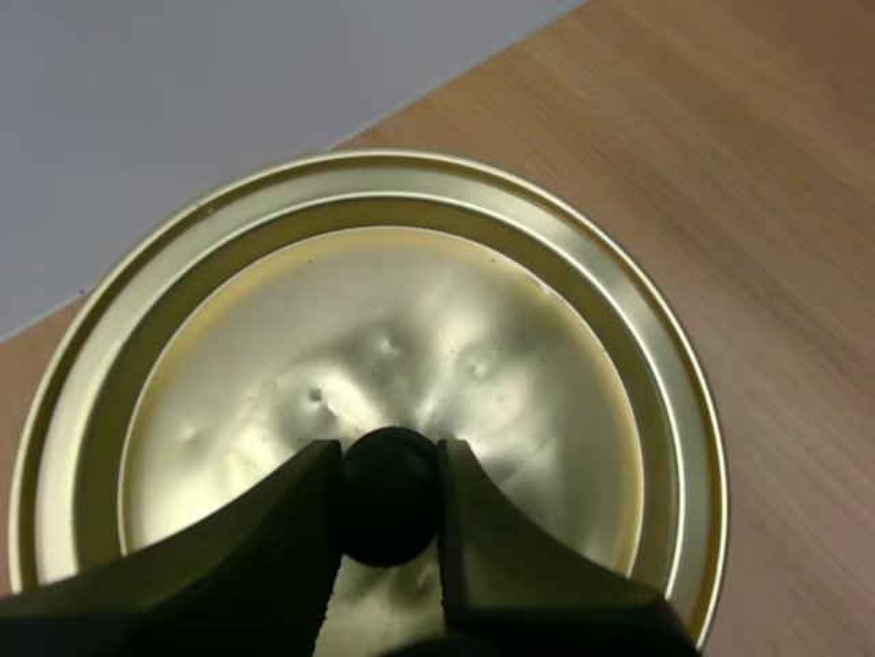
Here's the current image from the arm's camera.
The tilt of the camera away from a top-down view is 22 degrees.
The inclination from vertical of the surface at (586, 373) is 76 degrees.
